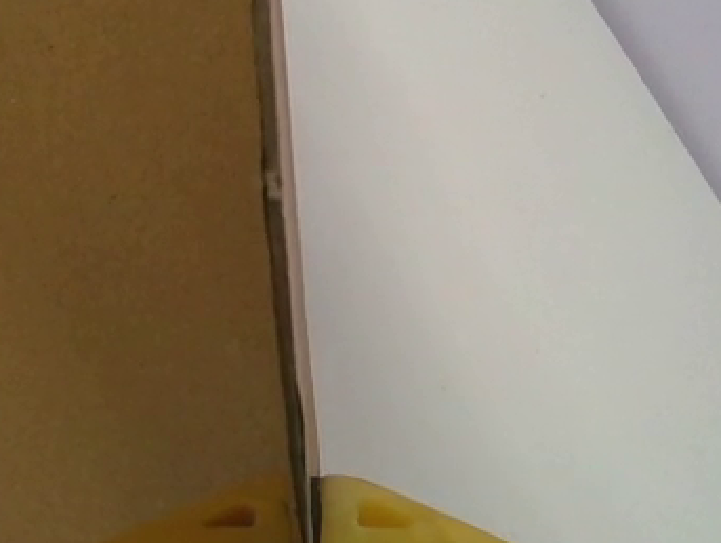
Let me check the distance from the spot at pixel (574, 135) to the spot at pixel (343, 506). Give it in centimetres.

36.6

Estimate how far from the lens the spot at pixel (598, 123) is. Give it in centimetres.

44.1

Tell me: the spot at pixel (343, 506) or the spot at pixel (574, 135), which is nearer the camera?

spot at pixel (343, 506)

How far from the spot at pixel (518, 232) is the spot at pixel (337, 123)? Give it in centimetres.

9.9

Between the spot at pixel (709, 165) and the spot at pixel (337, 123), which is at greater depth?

spot at pixel (709, 165)

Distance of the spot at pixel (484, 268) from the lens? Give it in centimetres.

34.1

